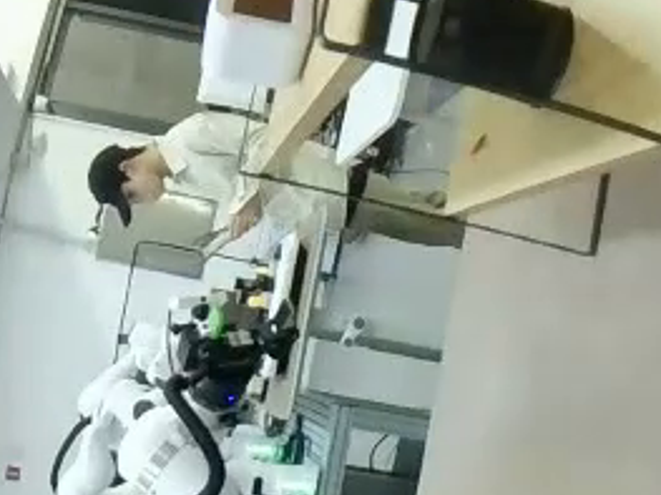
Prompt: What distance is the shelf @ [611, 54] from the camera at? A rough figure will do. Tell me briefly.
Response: 2 feet from the camera.

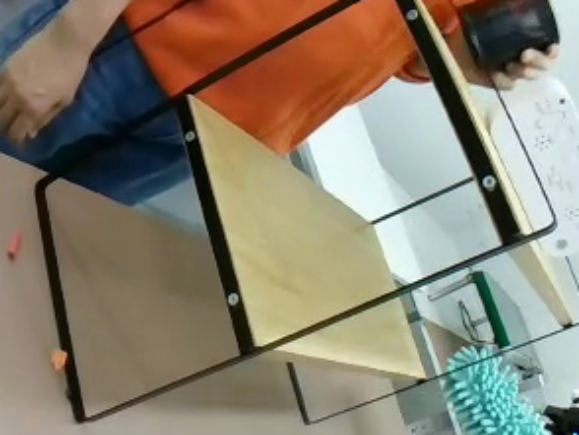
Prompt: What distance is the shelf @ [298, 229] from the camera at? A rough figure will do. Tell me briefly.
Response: 2 feet from the camera.

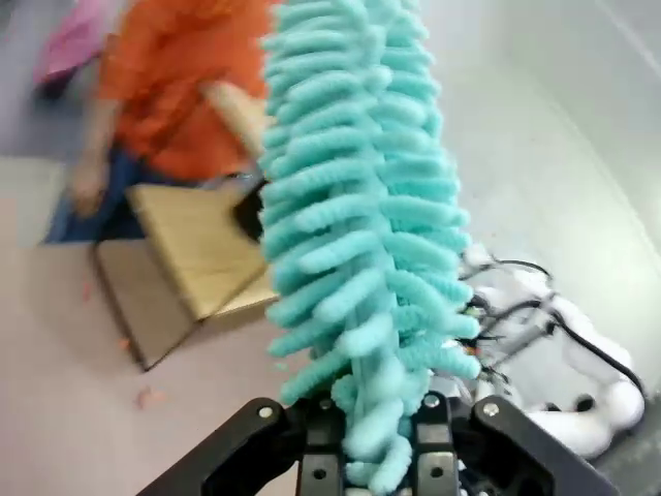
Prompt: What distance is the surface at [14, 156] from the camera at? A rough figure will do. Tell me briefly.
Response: 4 feet from the camera.

